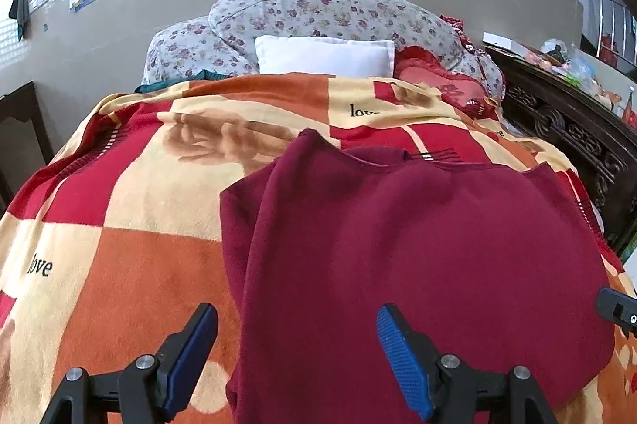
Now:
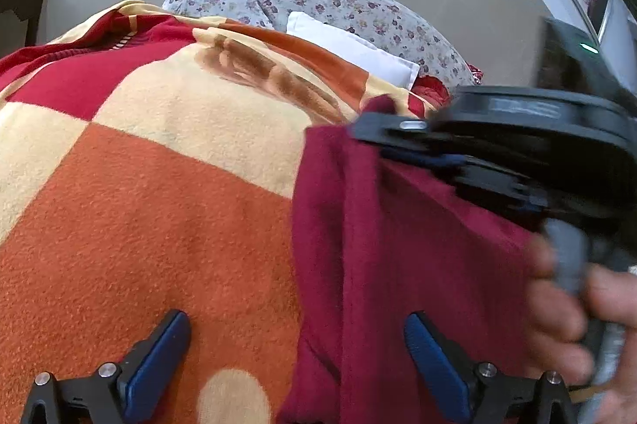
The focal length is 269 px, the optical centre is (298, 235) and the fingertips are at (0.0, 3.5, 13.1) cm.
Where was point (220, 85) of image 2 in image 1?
[177, 169]
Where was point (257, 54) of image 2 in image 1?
[207, 119]
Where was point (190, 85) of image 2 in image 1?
[155, 178]
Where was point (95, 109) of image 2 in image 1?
[103, 218]
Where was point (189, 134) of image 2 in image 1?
[162, 217]
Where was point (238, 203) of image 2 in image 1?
[200, 257]
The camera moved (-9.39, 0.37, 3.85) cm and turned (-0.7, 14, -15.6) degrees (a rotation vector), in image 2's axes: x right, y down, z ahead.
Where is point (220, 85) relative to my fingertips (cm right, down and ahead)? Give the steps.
Same point in image 1: (177, 169)
Lens distortion: noticeable, but triangulation still works here
Corrected for the turn = (177, 169) rotated by (0.7, -14, 15.6) degrees = (115, 111)
Parallax in x = 115 - 220 = -105 px
Pixels from centre = 115 - 298 = -183 px
Depth = (focal length * move right - pixels from centre * move ahead) / parallax = (269 * (-9.39) - (-183) * 3.85) / (-105) = (-2525.91 - (-704.55)) / (-105) = -1821.36 / (-105) = 17.3 cm
Right of the camera ~ -5.8 cm
Down from the camera ~ -11.2 cm
Offset = (right, down, depth) - fingertips = (-5.8, -11.2, 17.3) - (0.0, 3.5, 13.1) = (-5.8, -14.7, 4.2) cm
Would the fingertips close on that exact spot? no
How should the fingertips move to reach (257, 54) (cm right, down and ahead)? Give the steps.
Same point in image 1: (207, 119)
Lens distortion: noticeable, but triangulation still works here
Corrected for the turn = (207, 119) rotated by (0.7, -14, 15.6) degrees = (167, 70)
Parallax in x = 167 - 257 = -90 px
Pixels from centre = 167 - 298 = -131 px
Depth = (focal length * move right - pixels from centre * move ahead) / parallax = (269 * (-9.39) - (-131) * 3.85) / (-90) = (-2525.91 - (-504.35)) / (-90) = -2021.56 / (-90) = 22.5 cm
Right of the camera ~ -4.1 cm
Down from the camera ~ -18.4 cm
Offset = (right, down, depth) - fingertips = (-4.1, -18.4, 22.5) - (0.0, 3.5, 13.1) = (-4.1, -21.9, 9.4) cm
Would the fingertips close on that exact spot? no
